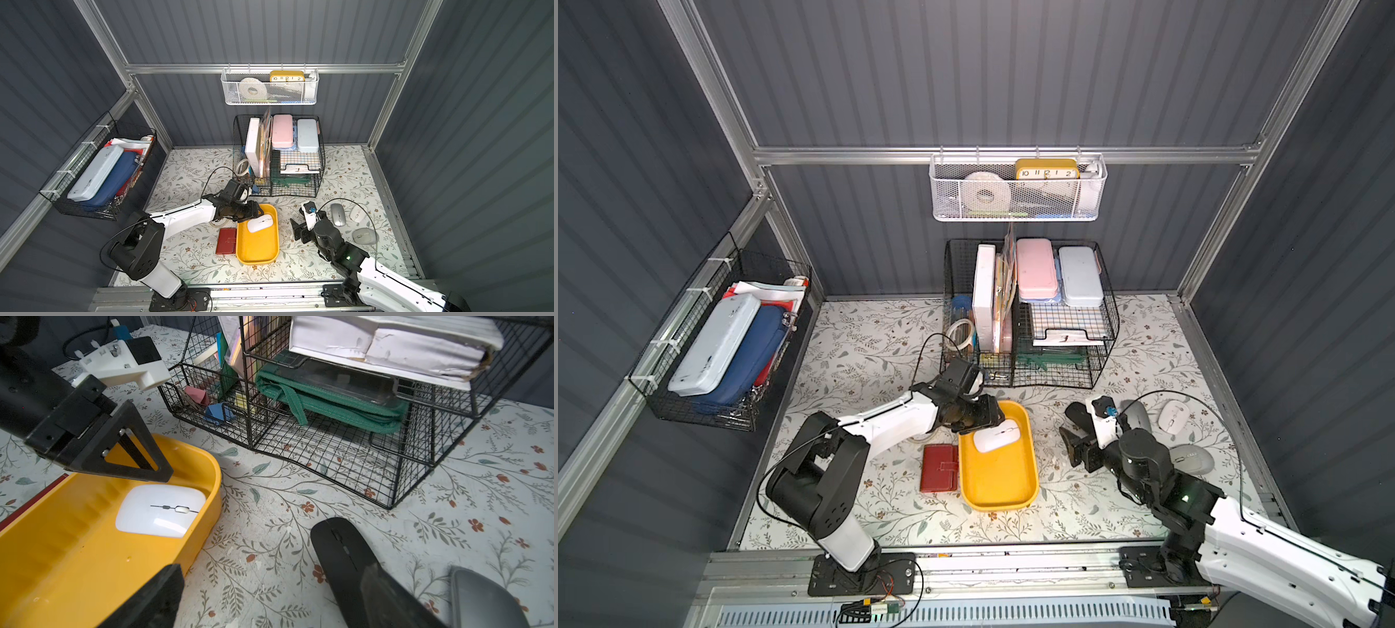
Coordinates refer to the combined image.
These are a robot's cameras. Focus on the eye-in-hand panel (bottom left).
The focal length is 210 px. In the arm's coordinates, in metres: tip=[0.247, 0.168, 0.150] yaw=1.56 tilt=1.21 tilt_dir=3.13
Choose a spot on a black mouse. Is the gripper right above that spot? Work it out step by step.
Black mouse: at (336, 548)
Where the gripper would land: (276, 621)
Offset right in the picture ≈ 0.066 m
Offset up in the picture ≈ 0.060 m
Picture right, in the arm's axes = (cos(yaw), sin(yaw)) = (cos(1.56), sin(1.56)) = (0.011, 1.000)
Picture up, in the arm's axes = (-sin(yaw), cos(yaw)) = (-1.000, 0.011)
Move = offset right * picture right + offset up * picture up = 0.066 * (0.011, 1.000) + 0.060 * (-1.000, 0.011) = (-0.059, 0.067) m
New position = tip + move = (0.247, 0.168) + (-0.059, 0.067) = (0.188, 0.235) m
Length of the move = sqrt((-0.059)^2 + 0.067^2) = 0.089 m
Lined up (within 0.02 m)? 0.089 >= 0.02, so no
